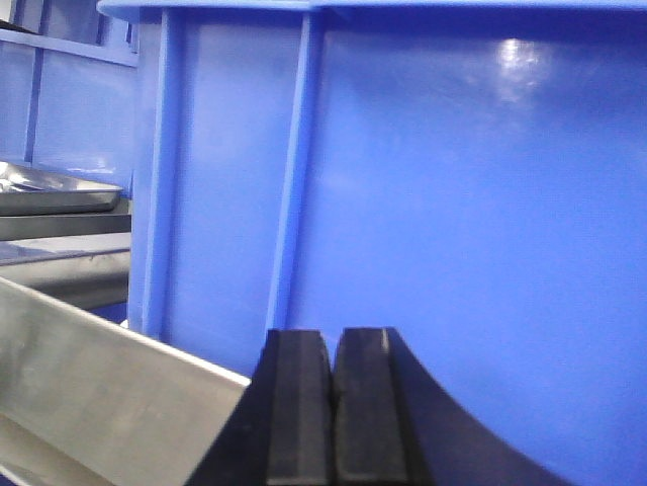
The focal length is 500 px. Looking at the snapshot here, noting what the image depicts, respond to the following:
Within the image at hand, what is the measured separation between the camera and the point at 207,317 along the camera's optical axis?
0.226 metres

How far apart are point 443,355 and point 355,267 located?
1.73 inches

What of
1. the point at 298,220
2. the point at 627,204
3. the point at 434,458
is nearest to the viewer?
the point at 434,458

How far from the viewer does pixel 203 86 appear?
0.207 metres

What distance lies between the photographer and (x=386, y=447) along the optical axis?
0.243ft

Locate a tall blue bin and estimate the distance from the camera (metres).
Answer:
[455,203], 0.165 metres

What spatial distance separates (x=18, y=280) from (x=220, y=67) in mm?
182

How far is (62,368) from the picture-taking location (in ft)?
0.816

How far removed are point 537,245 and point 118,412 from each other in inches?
7.48

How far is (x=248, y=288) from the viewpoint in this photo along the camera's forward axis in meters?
0.213

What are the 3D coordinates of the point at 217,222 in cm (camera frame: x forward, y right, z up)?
(21.5, -4.6, 0.1)

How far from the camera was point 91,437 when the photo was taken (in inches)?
9.38

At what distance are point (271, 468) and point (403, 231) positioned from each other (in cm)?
11.6

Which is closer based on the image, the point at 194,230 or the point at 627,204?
the point at 627,204

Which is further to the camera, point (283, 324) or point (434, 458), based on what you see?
point (283, 324)

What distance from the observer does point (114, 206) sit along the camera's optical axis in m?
0.566

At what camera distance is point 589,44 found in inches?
5.57

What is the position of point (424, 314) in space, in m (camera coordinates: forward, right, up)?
(0.175, 0.035, -0.031)
